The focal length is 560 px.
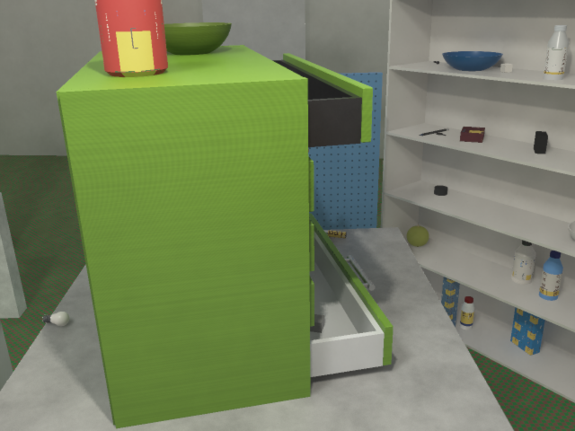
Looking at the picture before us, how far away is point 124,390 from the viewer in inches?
26.82

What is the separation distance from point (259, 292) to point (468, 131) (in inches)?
52.65

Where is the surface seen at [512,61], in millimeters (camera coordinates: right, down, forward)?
(704, -482, 1750)

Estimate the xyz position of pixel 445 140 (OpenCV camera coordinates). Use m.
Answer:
(0.514, -0.245, 1.825)

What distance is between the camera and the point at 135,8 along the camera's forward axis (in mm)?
614

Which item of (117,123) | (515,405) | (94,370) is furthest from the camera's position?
(515,405)

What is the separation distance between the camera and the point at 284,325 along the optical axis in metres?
0.697

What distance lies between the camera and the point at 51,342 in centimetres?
87.8

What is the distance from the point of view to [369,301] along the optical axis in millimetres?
821

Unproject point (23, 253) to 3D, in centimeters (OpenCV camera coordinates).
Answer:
(-127.0, 18.4, 269.6)

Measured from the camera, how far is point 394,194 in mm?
2013

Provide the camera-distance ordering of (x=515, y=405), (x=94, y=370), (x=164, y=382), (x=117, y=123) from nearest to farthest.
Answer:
(x=117, y=123) → (x=164, y=382) → (x=94, y=370) → (x=515, y=405)

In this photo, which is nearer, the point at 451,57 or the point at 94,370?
the point at 94,370

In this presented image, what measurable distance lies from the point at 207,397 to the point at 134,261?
0.692ft

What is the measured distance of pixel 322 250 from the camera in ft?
3.353

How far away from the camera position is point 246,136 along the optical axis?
60.2 centimetres

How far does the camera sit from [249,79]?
0.604 m

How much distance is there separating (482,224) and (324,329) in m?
1.042

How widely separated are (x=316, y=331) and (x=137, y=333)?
0.985ft

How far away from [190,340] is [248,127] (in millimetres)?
269

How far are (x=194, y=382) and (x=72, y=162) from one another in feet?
1.015

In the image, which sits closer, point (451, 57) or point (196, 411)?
point (196, 411)
